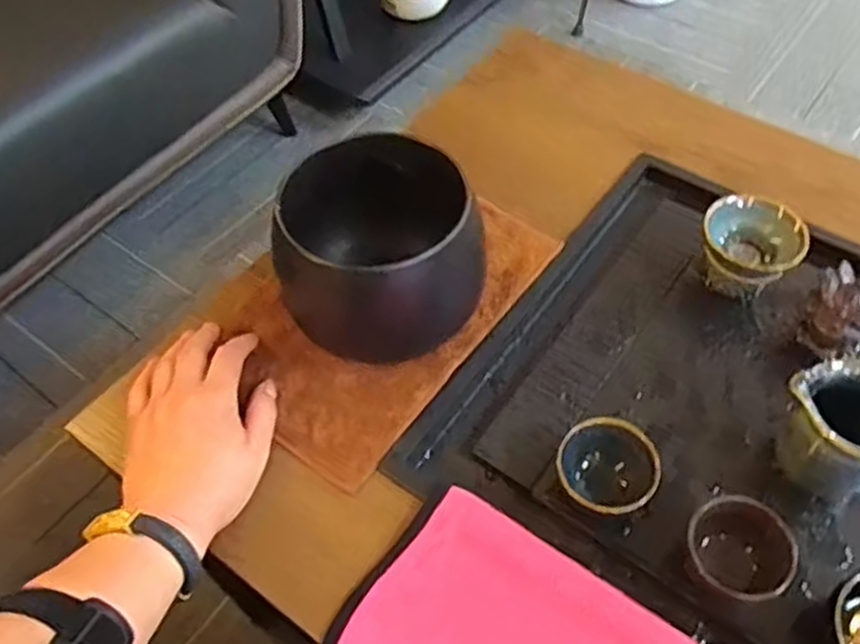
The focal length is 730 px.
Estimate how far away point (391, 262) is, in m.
0.474
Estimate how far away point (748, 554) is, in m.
0.412
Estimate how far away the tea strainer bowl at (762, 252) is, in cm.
56.5
